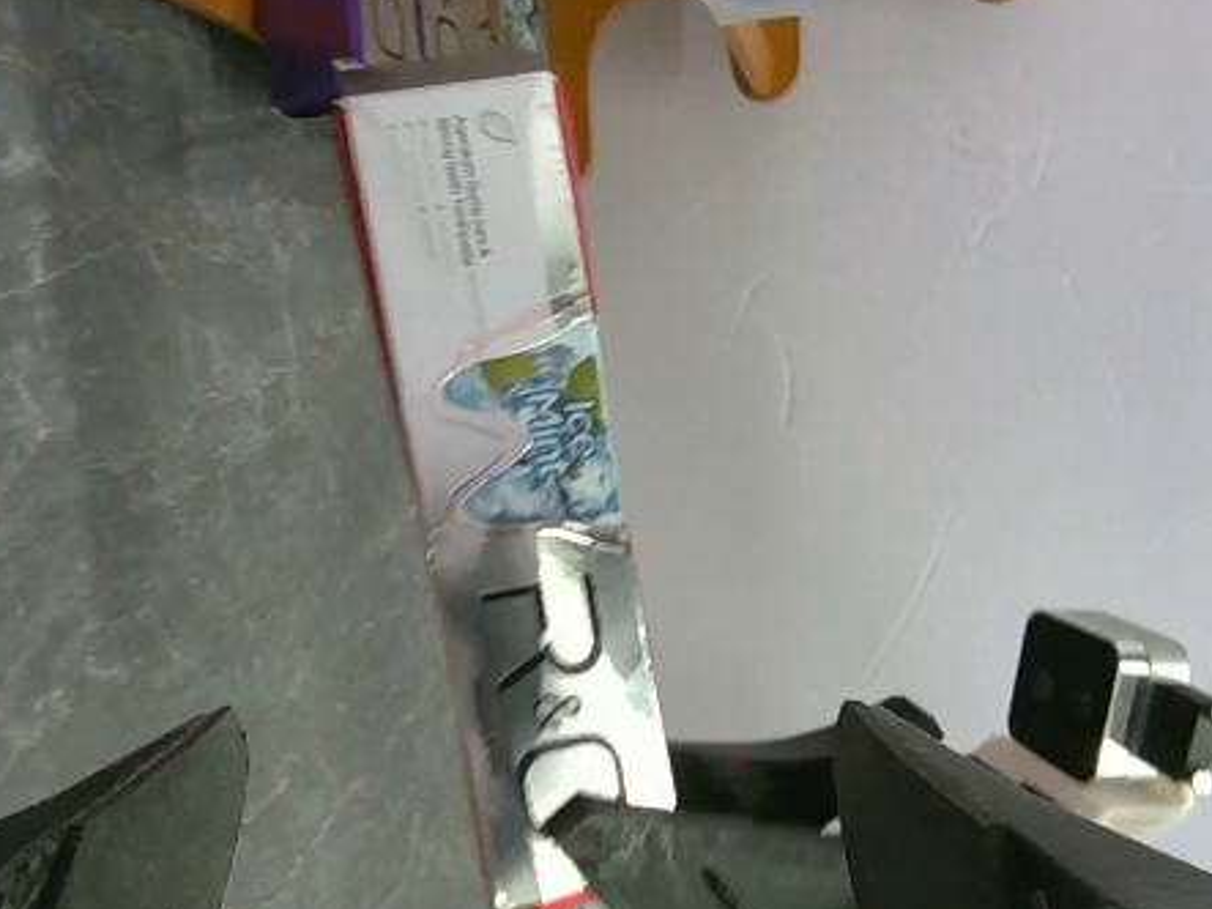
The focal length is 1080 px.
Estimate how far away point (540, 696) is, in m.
0.247
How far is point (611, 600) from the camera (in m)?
0.250
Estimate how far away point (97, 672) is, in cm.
32.9
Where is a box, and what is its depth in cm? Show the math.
Location: (458, 146)
Opposite edges: (442, 65), (578, 791)
Size in the image = sqrt((578 - 442)^2 + (791 - 65)^2) = 739 px
Physical size ≈ 16.6 cm
Depth = focal length * physical size / size in the image = 1080 * 16.6 / 739 = 24.3 cm
